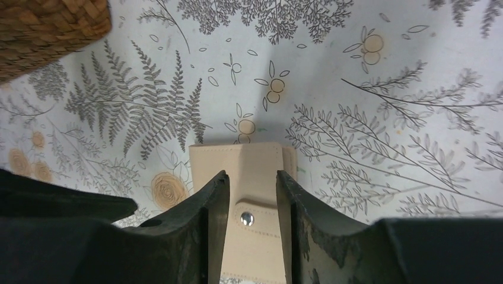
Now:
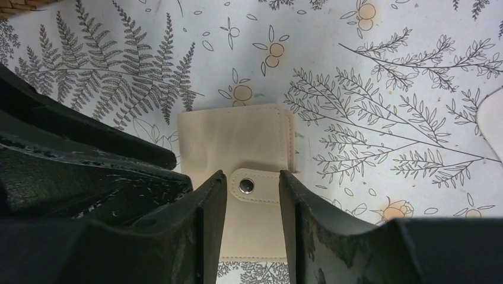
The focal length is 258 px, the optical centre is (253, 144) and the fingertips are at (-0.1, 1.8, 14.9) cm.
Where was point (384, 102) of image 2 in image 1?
[391, 141]
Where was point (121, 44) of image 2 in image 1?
[141, 79]
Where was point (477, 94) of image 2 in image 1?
out of view
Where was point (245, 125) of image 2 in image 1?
[245, 162]
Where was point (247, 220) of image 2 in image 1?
[248, 247]
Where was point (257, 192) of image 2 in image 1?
[257, 224]
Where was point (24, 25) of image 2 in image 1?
[70, 64]
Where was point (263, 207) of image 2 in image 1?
[263, 238]
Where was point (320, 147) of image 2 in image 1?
[321, 182]
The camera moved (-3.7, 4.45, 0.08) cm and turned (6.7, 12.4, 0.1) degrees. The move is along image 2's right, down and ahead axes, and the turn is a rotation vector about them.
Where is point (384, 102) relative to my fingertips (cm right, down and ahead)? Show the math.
In image 1: (391, 141)
Lens distortion: small
Corrected for the turn = (391, 141) rotated by (-6.7, -12.4, -0.1) degrees = (326, 170)
Parallax in y = 170 - 102 = 68 px
Pixels from centre = 170 - 144 = 26 px
Depth = (focal length × move down - pixels from centre × move ahead) / parallax = (258 × 4.45 - 26 × 0.08) / 68 = (1148.1 - 2.08) / 68 = 1146.02 / 68 = 16.9 cm
Right of the camera = (x - centre x) × depth / focal length = (384 - 253) × 16.9 / 258 = 8.6 cm
Down from the camera = (y - centre y) × depth / focal length = (102 - 144) × 16.9 / 258 = -2.8 cm
From the fingertips = (right, down, depth) - fingertips = (8.6, -2.8, 16.9) - (-0.1, 1.8, 14.9) = (8.7, -4.6, 2.0) cm
Between the fingers? no
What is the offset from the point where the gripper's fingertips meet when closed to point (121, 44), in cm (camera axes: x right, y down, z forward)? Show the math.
In image 1: (141, 79)
Lens distortion: small
Corrected for the turn = (141, 79) rotated by (-6.7, -12.4, -0.1) degrees = (70, 104)
Parallax in y = 104 - 44 = 60 px
Pixels from centre = 104 - 144 = -40 px
Depth = (focal length × move down - pixels from centre × move ahead) / parallax = (258 × 4.45 - (-40) × 0.08) / 60 = (1148.1 - (-3.2)) / 60 = 1151.3 / 60 = 19.2 cm
Right of the camera ≈ -10.0 cm
Down from the camera ≈ -7.6 cm
From the fingertips = (right, down, depth) - fingertips = (-10.0, -7.6, 19.2) - (-0.1, 1.8, 14.9) = (-9.9, -9.4, 4.3) cm
Between the fingers? no
